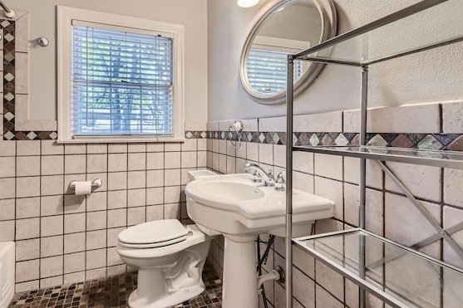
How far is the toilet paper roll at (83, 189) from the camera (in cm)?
175.6
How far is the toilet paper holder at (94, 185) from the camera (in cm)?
182.5
